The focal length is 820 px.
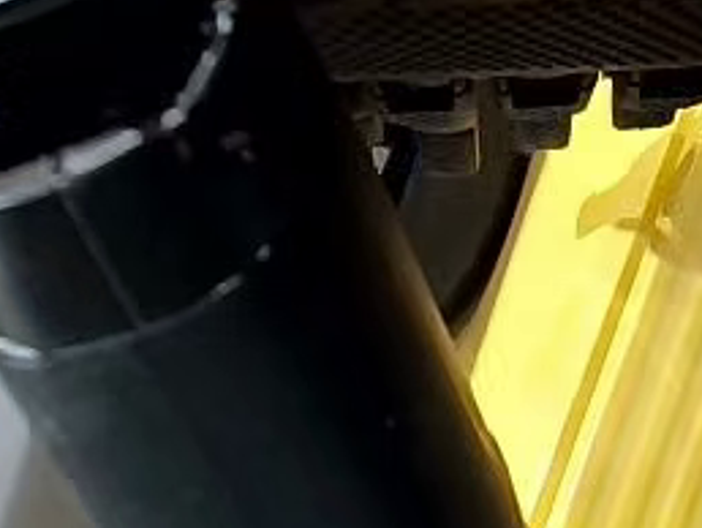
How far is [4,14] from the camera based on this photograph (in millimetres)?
56

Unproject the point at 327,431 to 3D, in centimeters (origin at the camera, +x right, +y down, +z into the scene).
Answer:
(-0.2, 1.3, 6.4)

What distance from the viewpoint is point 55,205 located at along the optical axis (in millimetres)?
58

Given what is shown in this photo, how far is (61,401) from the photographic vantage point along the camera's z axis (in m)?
0.066

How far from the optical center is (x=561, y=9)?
0.213ft

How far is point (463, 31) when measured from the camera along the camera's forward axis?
68 millimetres

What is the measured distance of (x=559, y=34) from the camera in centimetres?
7.0

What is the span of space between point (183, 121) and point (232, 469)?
0.026 m

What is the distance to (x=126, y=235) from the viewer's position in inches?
2.32

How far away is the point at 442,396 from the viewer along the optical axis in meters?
0.068

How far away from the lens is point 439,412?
0.067 meters

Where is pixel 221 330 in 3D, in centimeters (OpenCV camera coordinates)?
(-0.9, 0.5, 6.1)

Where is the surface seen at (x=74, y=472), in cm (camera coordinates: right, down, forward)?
(-2.2, 1.7, 6.8)
